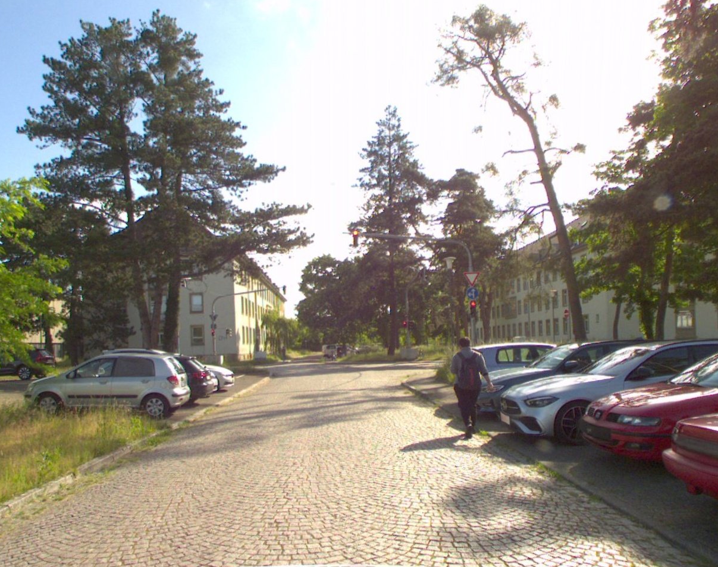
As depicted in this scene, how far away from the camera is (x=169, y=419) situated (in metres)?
12.6

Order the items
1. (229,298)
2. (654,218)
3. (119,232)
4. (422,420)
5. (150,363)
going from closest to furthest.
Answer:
(422,420) < (150,363) < (654,218) < (119,232) < (229,298)

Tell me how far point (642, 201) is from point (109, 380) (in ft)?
44.9

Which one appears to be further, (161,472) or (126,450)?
(126,450)

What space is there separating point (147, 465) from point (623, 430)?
600 centimetres

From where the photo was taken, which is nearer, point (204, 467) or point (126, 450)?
point (204, 467)

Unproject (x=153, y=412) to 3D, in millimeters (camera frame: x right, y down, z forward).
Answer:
(-4773, 2944, 12763)

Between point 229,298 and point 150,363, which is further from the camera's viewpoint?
point 229,298

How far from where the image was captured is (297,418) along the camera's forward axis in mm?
12001

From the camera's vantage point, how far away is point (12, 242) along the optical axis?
14.7m

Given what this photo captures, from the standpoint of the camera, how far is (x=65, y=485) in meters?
6.63

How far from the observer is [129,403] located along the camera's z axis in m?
12.7

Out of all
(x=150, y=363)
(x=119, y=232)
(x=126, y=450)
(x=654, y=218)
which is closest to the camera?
(x=126, y=450)

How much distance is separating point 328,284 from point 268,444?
61273 millimetres

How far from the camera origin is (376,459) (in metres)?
7.44

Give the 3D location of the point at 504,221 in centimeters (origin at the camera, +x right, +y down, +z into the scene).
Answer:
(827, -338, 3470)

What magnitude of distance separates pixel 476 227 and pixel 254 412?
137 feet

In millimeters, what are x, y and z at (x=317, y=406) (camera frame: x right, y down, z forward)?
(-1083, 3087, 14261)

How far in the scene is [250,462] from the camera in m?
7.27

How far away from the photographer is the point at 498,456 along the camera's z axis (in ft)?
26.1

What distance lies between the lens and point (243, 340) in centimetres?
6583

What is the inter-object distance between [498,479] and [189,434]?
620 cm

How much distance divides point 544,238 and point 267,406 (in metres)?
23.7
